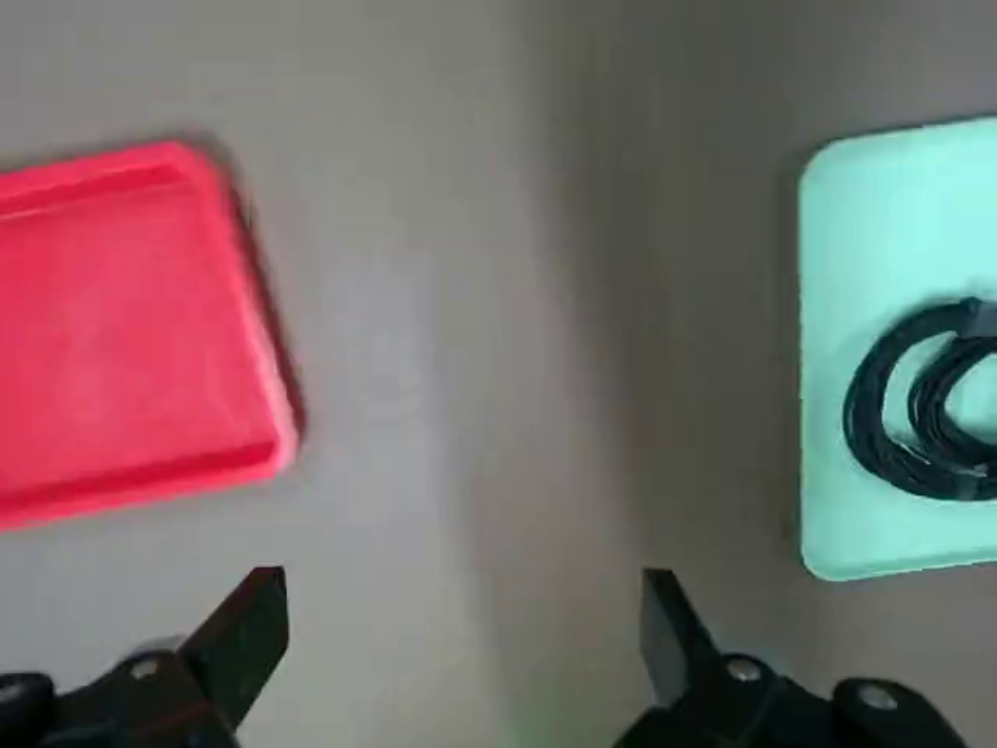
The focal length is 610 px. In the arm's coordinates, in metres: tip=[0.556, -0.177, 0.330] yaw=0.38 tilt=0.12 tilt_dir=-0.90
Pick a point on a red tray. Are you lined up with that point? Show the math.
Red tray: at (144, 393)
Spot straight below the gripper: (483, 348)
Offset right in the image ~ -0.274 m
Offset up in the image ~ -0.035 m
Image right, in the arm's axes = (cos(yaw), sin(yaw)) = (cos(0.38), sin(0.38)) = (0.929, 0.371)
Image up, in the arm's axes = (-sin(yaw), cos(yaw)) = (-0.371, 0.929)
Move = offset right * image right + offset up * image up = -0.274 * (0.929, 0.371) + (-0.035) * (-0.371, 0.929) = (-0.242, -0.134) m
New position = tip + move = (0.556, -0.177) + (-0.242, -0.134) = (0.314, -0.311) m
Distance to move = sqrt((-0.242)**2 + (-0.134)**2) = 0.277 m
Lined up (within 0.02 m)? 0.277 >= 0.02, so no
